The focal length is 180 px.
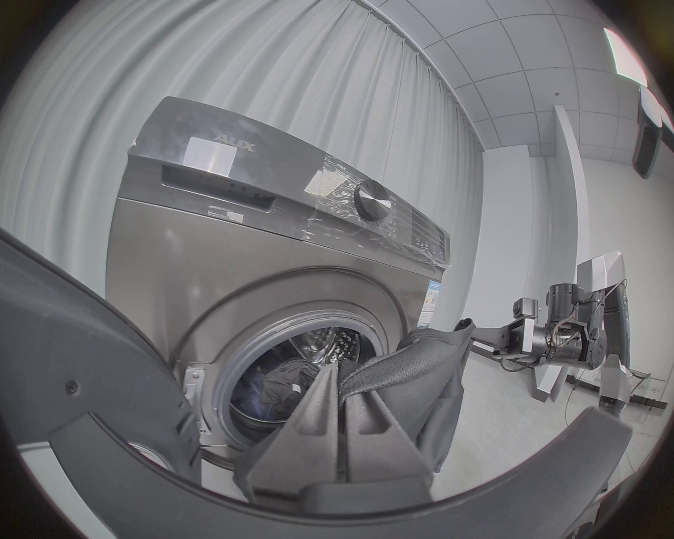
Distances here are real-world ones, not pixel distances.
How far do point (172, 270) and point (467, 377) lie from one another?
6.408 feet

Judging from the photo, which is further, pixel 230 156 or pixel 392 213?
pixel 392 213

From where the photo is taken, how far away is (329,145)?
0.745 metres

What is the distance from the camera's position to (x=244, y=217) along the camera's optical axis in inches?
6.71

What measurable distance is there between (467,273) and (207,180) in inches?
97.76

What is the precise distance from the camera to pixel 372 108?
839 millimetres

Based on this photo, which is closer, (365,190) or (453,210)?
(365,190)

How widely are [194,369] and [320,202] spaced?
254mm

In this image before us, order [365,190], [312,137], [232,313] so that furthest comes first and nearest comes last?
[312,137], [365,190], [232,313]

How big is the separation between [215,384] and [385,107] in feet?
4.727

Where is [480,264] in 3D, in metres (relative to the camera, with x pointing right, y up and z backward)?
(1.891, 0.069, -1.998)

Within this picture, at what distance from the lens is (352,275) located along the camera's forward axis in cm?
26.4

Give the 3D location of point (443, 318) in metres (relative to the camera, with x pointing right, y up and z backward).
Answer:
(1.150, -0.529, -1.737)

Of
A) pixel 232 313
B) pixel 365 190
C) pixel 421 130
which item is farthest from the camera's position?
pixel 421 130

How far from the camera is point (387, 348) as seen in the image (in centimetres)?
35.1

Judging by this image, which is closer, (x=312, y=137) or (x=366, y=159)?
(x=312, y=137)

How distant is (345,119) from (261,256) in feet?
3.094

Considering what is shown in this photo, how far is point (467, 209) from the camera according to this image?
169.0cm

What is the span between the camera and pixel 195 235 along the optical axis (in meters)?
0.150

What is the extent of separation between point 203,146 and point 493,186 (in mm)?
3121

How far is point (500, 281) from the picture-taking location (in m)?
1.787

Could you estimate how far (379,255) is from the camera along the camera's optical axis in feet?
0.905

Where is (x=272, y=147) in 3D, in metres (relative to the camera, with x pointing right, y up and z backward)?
(-0.069, 0.133, -0.171)
